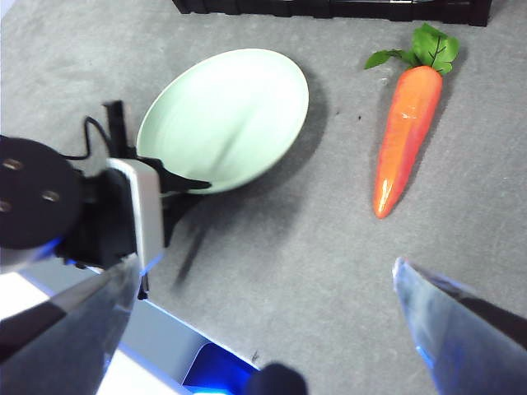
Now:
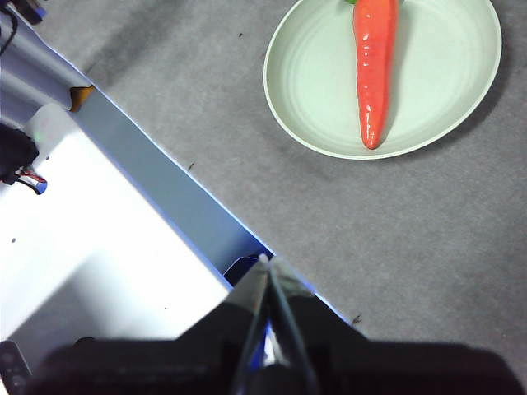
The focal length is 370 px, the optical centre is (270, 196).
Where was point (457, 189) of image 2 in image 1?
[308, 220]
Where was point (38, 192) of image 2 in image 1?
out of view
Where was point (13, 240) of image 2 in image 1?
out of view
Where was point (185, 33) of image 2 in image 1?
[78, 150]
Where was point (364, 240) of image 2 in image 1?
[248, 283]
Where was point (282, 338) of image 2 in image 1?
on the gripper
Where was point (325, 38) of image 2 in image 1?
[189, 128]
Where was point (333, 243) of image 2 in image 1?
[225, 294]
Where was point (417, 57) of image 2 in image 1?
[258, 126]
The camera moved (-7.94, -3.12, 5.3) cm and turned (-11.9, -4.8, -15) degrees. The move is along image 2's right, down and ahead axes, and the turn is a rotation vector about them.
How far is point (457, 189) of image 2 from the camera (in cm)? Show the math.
Same point in image 1: (308, 220)
Lens distortion: small
Without the rotation = (308, 220) rotated by (11.9, 4.8, 15) degrees = (342, 157)
Disparity in x = 342 - 457 = -115 px
Pixels from centre = 342 - 270 = 72 px
Depth = (focal length * move right - pixels from centre * move ahead) / disparity = (370 * (-7.94) - 72 * 5.3) / (-115) = (-2937.8 - 381.6) / (-115) = -3319.4 / (-115) = 28.9 cm
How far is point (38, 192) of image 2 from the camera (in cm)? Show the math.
Same point in image 1: out of view, so can't triangulate
Depth ~ 44.8 cm
